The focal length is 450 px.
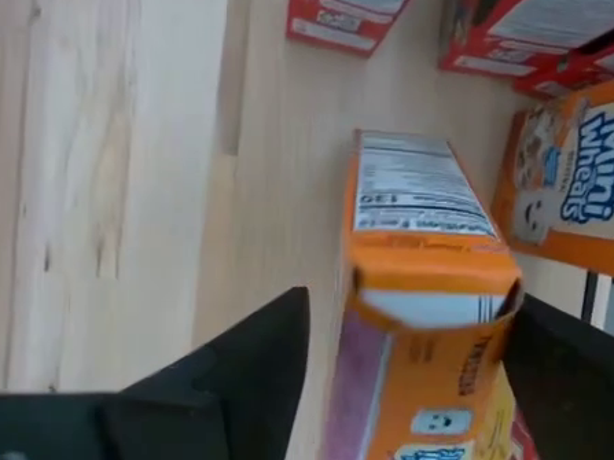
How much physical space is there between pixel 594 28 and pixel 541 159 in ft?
0.203

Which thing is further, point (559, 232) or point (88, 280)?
point (88, 280)

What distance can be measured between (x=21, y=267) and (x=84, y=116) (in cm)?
9.0

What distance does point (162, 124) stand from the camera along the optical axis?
25.9 centimetres

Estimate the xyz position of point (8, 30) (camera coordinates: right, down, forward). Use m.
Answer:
(-0.154, -0.104, 0.252)

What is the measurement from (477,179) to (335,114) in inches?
3.23

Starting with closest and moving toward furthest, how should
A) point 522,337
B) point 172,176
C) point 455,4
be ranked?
1. point 522,337
2. point 455,4
3. point 172,176

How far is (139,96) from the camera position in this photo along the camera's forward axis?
25.8cm

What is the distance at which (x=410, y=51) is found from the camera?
220 millimetres

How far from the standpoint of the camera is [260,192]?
222mm

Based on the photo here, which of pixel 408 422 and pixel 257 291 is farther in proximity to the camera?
pixel 257 291

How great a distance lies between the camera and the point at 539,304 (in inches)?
3.50

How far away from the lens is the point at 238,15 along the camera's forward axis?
25.6 centimetres

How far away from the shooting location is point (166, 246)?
265 millimetres

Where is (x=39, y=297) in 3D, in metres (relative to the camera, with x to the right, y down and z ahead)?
(-0.147, 0.037, 0.265)

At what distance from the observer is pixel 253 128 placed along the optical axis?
0.220 m

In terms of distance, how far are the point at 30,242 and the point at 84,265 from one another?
0.098 ft

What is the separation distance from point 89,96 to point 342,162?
0.144 metres

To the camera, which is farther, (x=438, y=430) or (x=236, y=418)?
(x=438, y=430)

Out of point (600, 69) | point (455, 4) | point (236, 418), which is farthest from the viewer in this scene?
point (455, 4)

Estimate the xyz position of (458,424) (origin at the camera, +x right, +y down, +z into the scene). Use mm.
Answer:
(34, 44, 96)

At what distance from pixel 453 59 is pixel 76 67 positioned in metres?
0.199

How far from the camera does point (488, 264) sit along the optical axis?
0.085m
